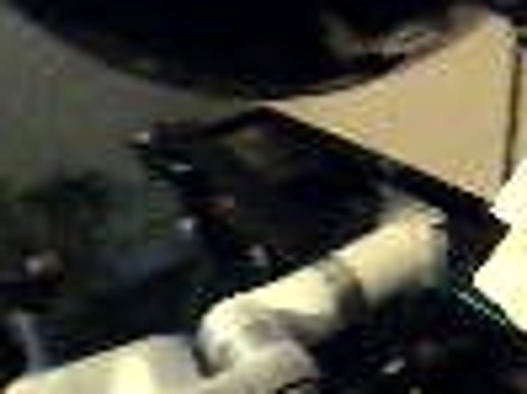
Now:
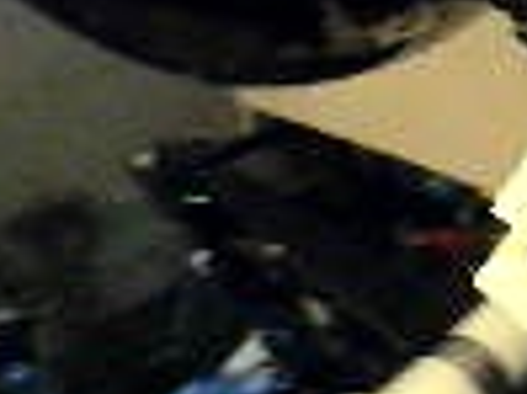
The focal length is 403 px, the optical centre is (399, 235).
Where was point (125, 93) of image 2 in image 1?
[136, 82]
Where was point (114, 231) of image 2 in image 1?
[120, 210]
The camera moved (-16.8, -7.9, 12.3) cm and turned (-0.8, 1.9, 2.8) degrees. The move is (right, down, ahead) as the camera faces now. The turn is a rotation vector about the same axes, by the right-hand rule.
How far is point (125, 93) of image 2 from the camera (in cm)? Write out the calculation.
In image 1: (136, 82)
Lens distortion: too large to triangulate
Depth ≈ 149.0 cm
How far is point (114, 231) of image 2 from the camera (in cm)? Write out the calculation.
In image 1: (120, 210)
Lens distortion: too large to triangulate
Depth ≈ 180.2 cm
